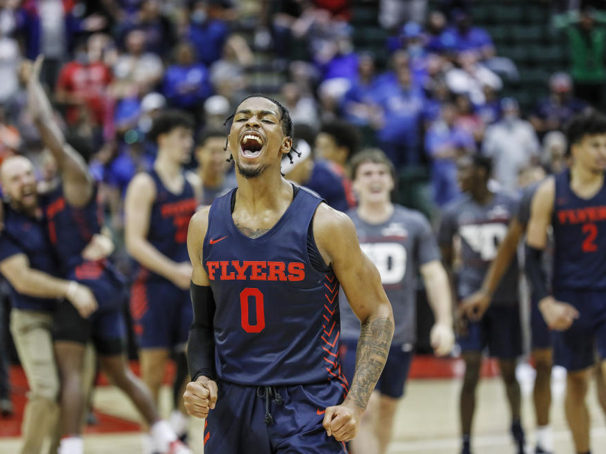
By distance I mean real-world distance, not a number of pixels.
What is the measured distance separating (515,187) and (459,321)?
13430 mm

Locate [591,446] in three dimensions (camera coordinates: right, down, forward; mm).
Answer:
(2323, 1764, 14529)

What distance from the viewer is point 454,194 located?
26.1 meters

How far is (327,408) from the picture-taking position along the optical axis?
664cm

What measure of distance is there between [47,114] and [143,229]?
2.10m

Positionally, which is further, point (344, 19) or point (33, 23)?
point (344, 19)

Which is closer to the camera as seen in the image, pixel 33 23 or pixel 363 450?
pixel 363 450

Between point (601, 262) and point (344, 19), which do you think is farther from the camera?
point (344, 19)

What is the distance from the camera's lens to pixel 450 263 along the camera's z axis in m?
14.9

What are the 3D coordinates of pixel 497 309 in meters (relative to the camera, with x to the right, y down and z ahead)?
(1.56, 0.66, 14.44)

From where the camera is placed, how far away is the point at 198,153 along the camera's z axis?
15.4 metres

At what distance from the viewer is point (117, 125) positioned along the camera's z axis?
25213 mm

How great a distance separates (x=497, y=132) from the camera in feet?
93.7

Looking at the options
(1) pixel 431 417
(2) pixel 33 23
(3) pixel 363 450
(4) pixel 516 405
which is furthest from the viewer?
(2) pixel 33 23

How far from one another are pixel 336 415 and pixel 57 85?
20.9 m

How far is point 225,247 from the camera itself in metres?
6.94

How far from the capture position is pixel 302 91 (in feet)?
92.1

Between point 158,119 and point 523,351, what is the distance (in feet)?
11.4

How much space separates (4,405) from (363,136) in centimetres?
1270

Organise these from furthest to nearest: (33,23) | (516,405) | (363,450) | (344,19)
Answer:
(344,19) → (33,23) → (516,405) → (363,450)

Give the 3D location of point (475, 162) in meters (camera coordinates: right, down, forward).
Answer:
(1.40, -0.53, 14.68)

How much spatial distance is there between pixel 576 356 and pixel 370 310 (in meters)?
4.94

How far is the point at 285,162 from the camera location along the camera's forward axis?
12.9 meters
